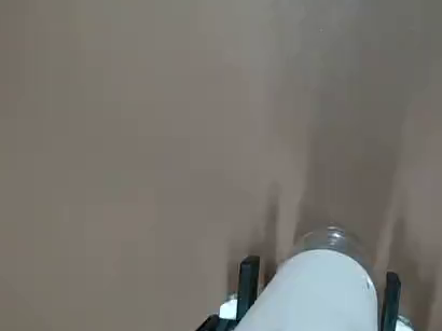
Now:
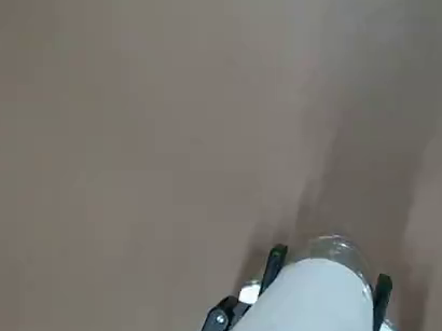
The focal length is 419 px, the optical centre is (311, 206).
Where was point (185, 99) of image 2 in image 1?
[149, 121]
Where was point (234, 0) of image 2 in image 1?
[178, 13]
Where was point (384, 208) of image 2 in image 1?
[365, 193]
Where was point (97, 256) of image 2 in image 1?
[92, 290]
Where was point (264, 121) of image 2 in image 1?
[230, 128]
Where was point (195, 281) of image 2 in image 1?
[193, 299]
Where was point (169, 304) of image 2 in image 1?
[172, 326]
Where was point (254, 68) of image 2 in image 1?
[211, 77]
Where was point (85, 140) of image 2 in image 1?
[59, 179]
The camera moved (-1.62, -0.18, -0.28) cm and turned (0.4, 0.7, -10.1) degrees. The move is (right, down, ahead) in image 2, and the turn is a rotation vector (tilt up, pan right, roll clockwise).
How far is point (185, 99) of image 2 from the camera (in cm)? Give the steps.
In image 1: (149, 121)
Lens distortion: small
Corrected for the turn = (149, 121) rotated by (-0.4, -0.7, 10.1) degrees = (161, 96)
Disparity in x = 161 - 185 = -24 px
Pixels from centre = 161 - 311 = -150 px
Depth = (focal length * move right - pixels from centre * move ahead) / disparity = (419 * (-1.62) - (-150) * (-0.28)) / (-24) = (-678.78 - 42) / (-24) = -720.78 / (-24) = 30.0 cm
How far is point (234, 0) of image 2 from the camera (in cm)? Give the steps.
In image 1: (178, 13)
Lens distortion: small
Corrected for the turn = (178, 13) rotated by (-0.4, -0.7, 10.1) degrees = (209, -5)
Disparity in x = 209 - 234 = -25 px
Pixels from centre = 209 - 311 = -102 px
Depth = (focal length * move right - pixels from centre * move ahead) / disparity = (419 * (-1.62) - (-102) * (-0.28)) / (-25) = (-678.78 - 28.56) / (-25) = -707.34 / (-25) = 28.3 cm
